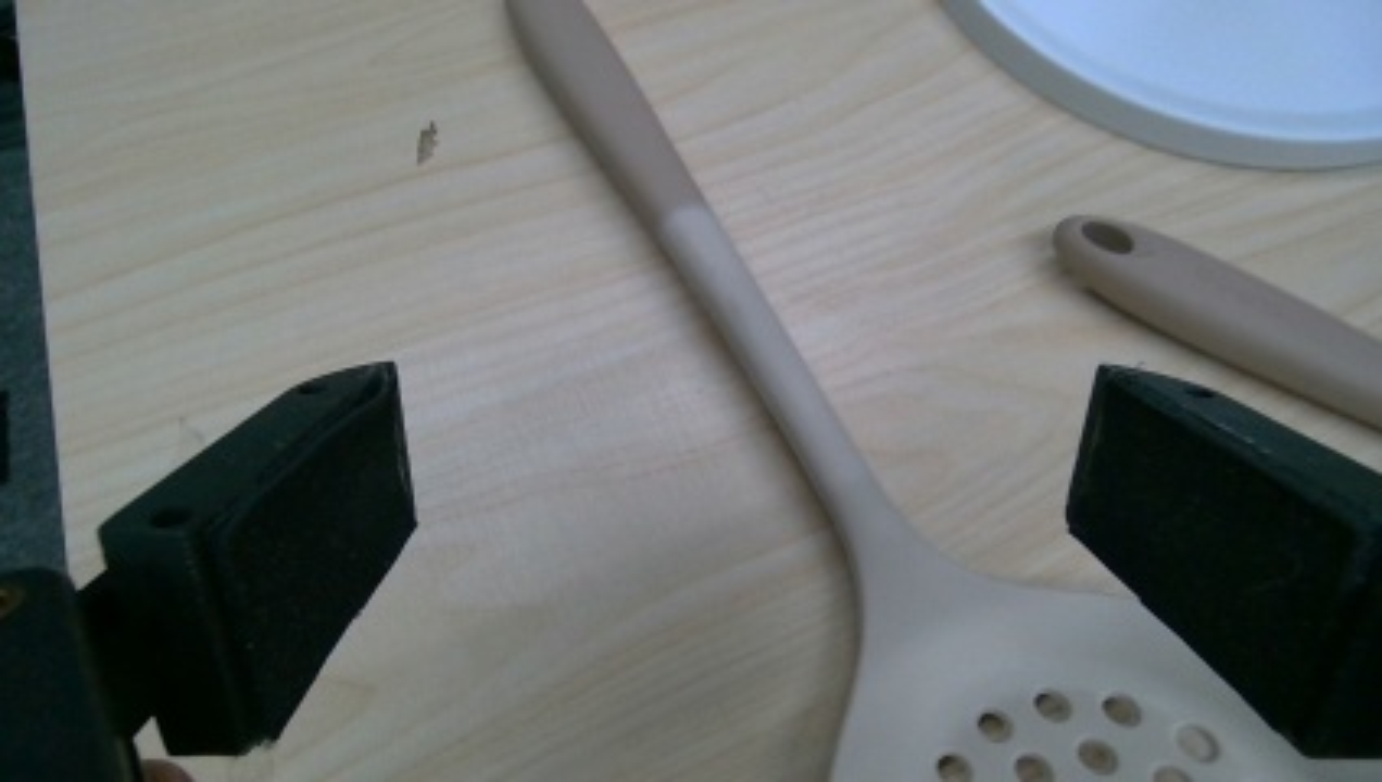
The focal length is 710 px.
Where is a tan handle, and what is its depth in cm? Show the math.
Position in the image: (1207, 301)
Edges: (1208, 349), (1243, 275)
Apparent span = sqrt((1243 - 1208)^2 + (349 - 275)^2) = 82 px
Real span ≈ 2.1 cm
Depth = focal length * real span / apparent span = 710 * 2.1 / 82 = 18.2 cm
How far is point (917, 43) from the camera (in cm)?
23.2
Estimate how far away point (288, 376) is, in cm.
18.1
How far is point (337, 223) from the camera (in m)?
0.200
